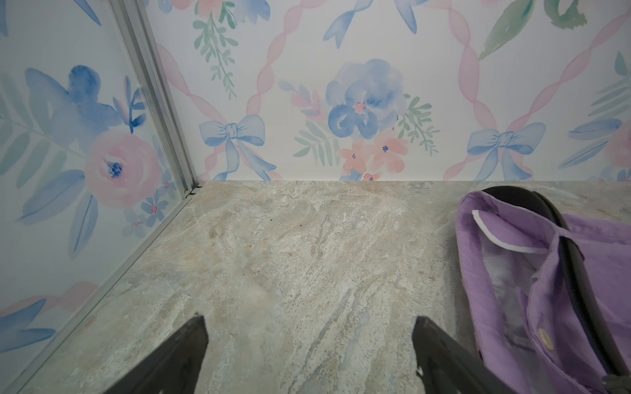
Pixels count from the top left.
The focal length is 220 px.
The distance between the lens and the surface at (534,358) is 20.0 cm.
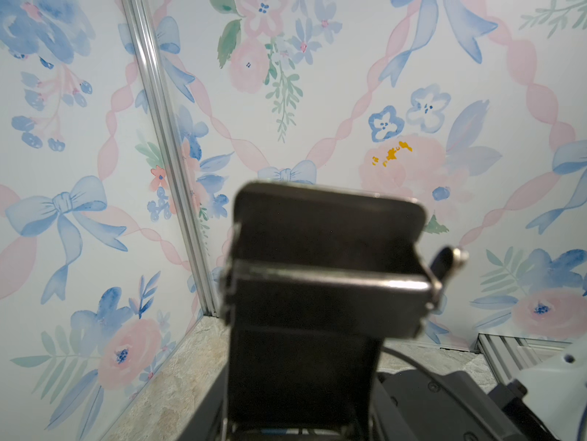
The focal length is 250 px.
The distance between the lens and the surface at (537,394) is 17.4 cm.
